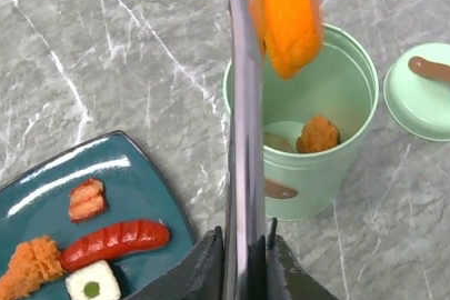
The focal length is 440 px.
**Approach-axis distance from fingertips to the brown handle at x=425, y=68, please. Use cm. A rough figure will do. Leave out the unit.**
30

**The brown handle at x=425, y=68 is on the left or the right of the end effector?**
right

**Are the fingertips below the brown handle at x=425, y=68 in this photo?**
yes

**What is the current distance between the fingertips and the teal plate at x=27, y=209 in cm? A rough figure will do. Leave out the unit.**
33

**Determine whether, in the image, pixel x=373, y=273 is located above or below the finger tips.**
below

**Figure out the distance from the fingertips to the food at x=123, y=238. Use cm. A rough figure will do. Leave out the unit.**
25

